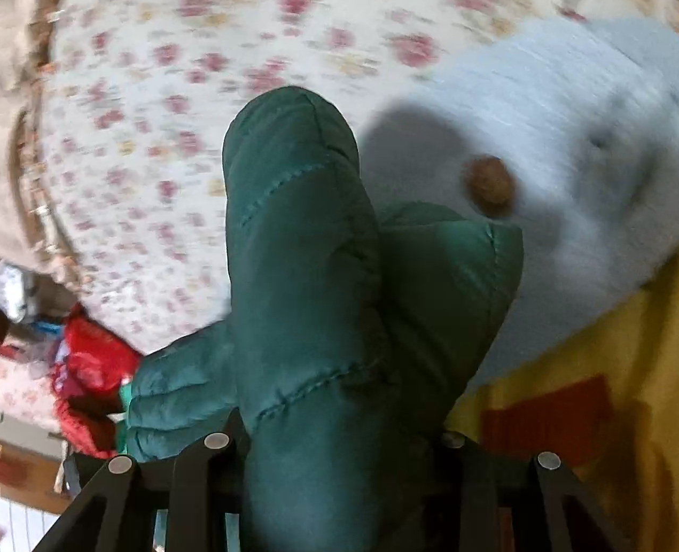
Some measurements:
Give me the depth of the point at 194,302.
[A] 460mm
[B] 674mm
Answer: [A]
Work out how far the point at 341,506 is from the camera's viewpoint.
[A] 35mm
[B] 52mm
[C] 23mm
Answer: [B]
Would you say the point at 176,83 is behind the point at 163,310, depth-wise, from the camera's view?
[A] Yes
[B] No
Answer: [B]
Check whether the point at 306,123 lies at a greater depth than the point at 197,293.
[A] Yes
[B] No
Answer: [B]
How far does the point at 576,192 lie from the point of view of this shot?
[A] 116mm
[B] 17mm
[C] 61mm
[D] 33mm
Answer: [A]
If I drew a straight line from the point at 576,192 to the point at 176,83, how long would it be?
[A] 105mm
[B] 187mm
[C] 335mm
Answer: [C]
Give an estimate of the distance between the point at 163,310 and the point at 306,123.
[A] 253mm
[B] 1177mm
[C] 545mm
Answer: [C]
